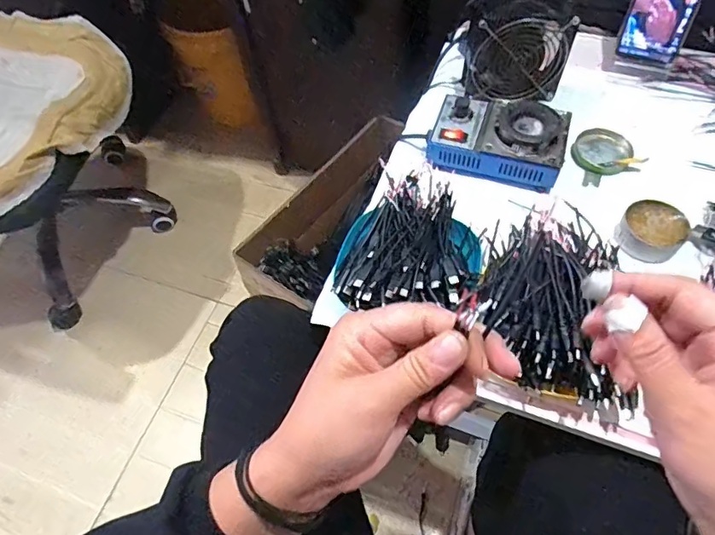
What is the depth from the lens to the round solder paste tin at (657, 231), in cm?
52.4
